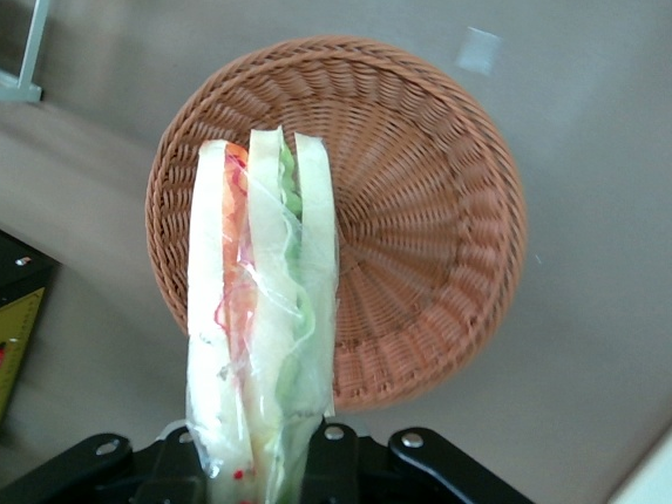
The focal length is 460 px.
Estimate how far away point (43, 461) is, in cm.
52.2
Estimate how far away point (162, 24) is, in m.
0.393
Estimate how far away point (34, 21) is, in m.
0.392
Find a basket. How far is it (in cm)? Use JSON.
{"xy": [414, 211], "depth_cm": 37.5}
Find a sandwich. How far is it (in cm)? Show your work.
Pixel: (260, 318)
Edge pixels: (187, 314), (335, 316)
Size in the image = √((335 − 187)² + (316 − 314)²) = 148 px
True size ≈ 4.4 cm
Distance = focal length × true size ÷ size in the image = 460 × 4.4 ÷ 148 = 13.7 cm
